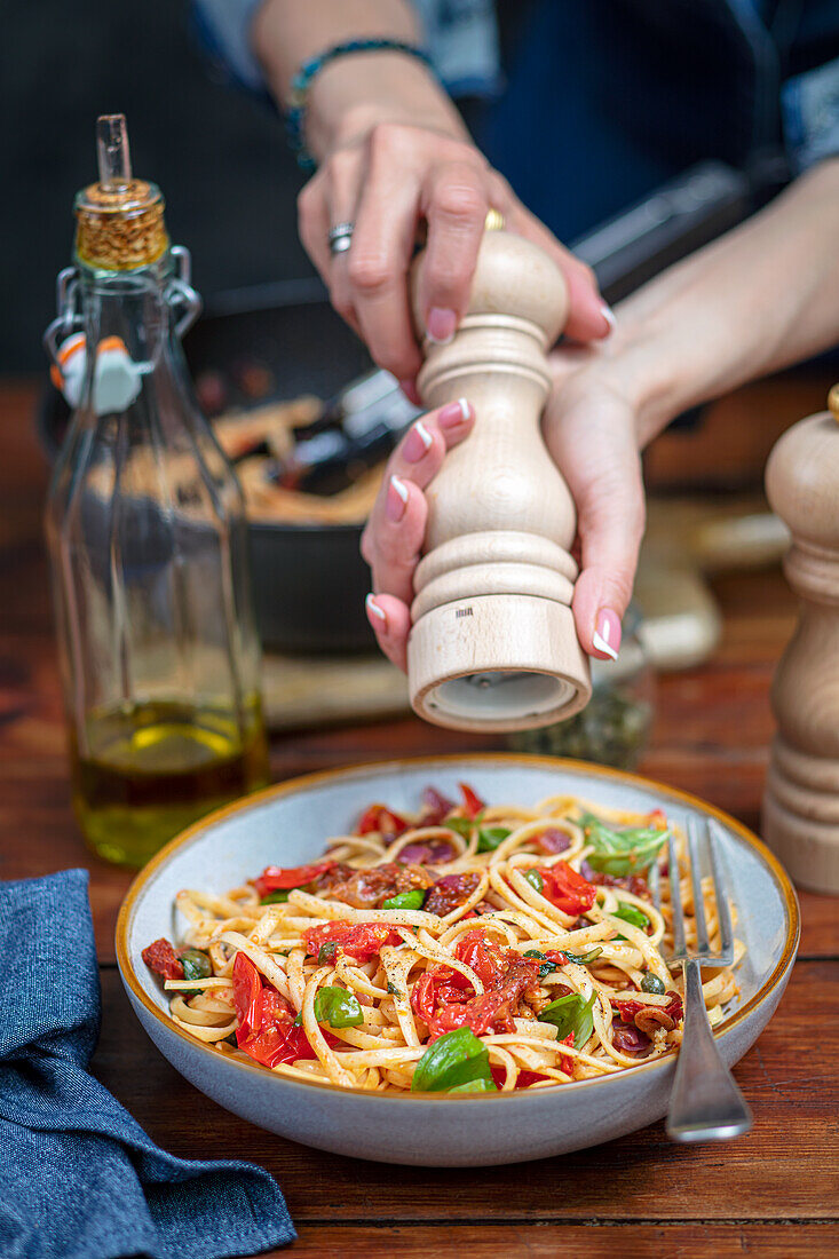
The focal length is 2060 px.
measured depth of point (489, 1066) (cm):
65.0
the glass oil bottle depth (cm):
83.6
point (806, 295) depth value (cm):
93.7
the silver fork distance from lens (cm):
62.4
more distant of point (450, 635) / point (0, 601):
point (0, 601)
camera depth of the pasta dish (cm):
68.9
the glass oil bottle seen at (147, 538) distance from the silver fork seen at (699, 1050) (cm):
33.2
